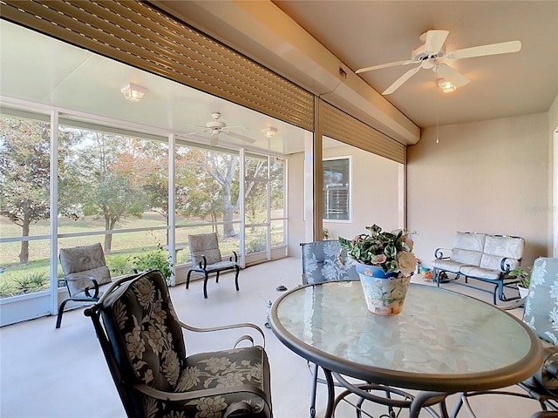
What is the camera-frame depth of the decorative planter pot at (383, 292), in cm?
142.7
